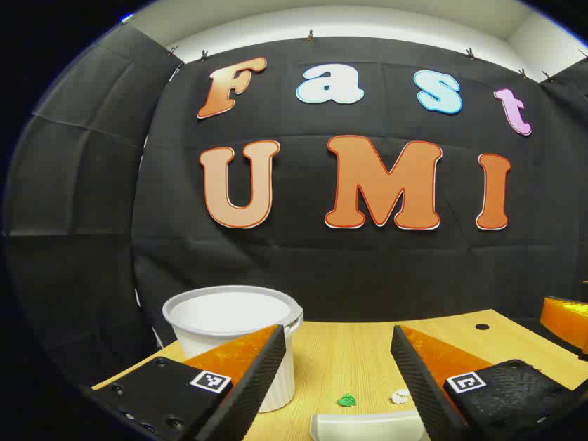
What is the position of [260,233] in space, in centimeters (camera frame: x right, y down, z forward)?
(-12.1, 5.3, 80.1)

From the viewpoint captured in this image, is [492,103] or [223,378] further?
[492,103]

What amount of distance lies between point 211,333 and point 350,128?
0.79 m

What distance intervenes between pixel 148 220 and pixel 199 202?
31.3 cm

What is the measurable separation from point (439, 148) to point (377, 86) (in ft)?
1.25

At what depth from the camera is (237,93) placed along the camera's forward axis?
0.84 m

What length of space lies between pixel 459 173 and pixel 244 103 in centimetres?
93.0

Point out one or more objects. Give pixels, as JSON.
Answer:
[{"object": "green crumpled scrap", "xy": [347, 400]}, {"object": "white crumpled scrap", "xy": [400, 395]}]

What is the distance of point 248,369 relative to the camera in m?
0.08

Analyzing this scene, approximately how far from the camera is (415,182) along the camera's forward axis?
67.2 centimetres

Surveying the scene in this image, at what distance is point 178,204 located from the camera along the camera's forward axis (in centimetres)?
87.5

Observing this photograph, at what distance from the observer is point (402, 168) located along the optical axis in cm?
68.1

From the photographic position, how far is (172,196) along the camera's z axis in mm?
880

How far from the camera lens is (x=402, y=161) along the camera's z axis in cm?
68.1

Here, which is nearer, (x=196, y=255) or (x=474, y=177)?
(x=474, y=177)

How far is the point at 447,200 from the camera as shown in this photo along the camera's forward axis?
2.135ft

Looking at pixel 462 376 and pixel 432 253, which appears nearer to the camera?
pixel 462 376

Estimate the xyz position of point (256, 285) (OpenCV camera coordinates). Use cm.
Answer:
(-15.3, 27.8, 81.3)
